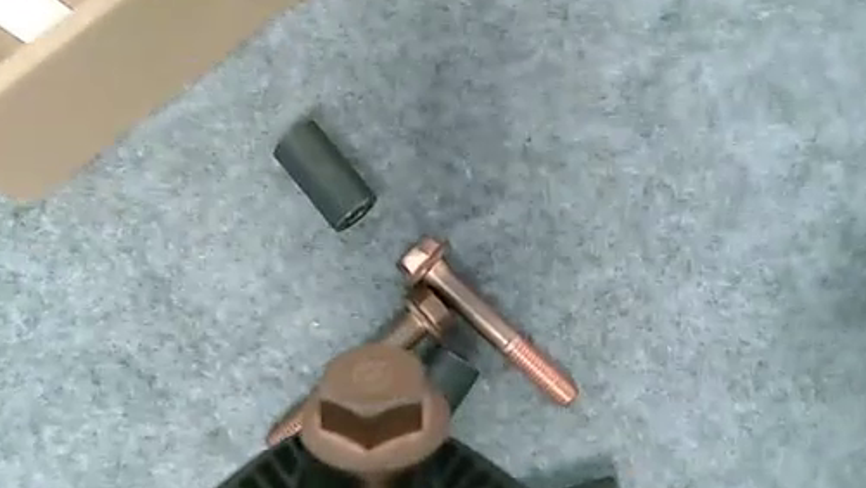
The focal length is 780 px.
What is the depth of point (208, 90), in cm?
27.0
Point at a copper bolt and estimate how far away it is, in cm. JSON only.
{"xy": [375, 424], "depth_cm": 12.3}
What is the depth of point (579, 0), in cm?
27.4
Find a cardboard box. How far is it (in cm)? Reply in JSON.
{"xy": [127, 42], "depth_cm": 21.8}
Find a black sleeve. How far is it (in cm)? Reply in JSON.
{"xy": [324, 179], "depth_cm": 25.3}
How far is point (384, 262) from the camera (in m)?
0.27
